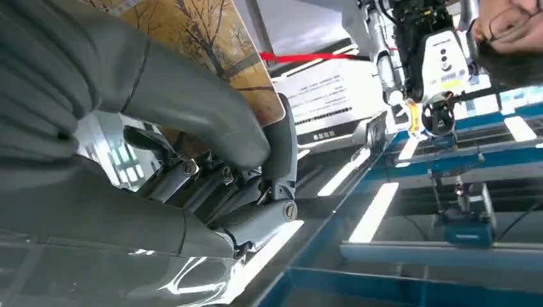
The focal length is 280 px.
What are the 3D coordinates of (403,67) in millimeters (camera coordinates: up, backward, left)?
(575, -1793, -854)

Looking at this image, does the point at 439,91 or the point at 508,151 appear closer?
the point at 439,91

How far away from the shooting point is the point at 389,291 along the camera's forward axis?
1874 mm

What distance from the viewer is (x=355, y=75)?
7112mm

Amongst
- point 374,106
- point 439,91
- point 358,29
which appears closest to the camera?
point 439,91

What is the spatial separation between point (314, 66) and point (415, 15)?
6.088 m

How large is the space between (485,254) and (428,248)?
344mm

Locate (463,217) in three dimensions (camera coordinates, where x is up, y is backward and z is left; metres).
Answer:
(-0.413, -1.824, -1.272)

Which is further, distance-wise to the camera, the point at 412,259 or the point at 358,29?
the point at 358,29

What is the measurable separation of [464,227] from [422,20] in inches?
53.23

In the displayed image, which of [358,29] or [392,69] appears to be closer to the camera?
[392,69]

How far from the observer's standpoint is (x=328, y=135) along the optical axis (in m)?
7.881

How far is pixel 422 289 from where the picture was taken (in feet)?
5.729

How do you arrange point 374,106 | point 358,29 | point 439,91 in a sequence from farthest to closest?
point 374,106
point 358,29
point 439,91

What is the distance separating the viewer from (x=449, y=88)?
65.36 inches

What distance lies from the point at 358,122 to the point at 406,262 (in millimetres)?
5624

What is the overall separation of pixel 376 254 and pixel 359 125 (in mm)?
5498

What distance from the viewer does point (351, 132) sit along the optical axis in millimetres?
7548

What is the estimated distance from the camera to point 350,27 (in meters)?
3.128

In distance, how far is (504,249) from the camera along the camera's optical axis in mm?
1822

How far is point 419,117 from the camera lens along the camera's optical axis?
182.5 cm

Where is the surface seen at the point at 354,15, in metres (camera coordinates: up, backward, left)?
(1.573, -3.073, -0.922)

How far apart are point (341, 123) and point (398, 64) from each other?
5.892m
